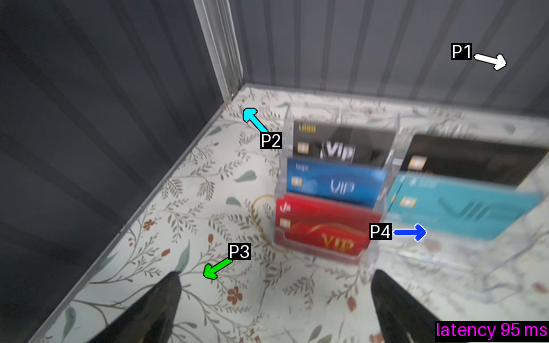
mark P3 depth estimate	19.8 cm.
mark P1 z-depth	29.0 cm.
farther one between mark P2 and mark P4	Mark P2.
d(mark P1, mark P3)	49.3 cm.
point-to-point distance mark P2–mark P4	31.2 cm.
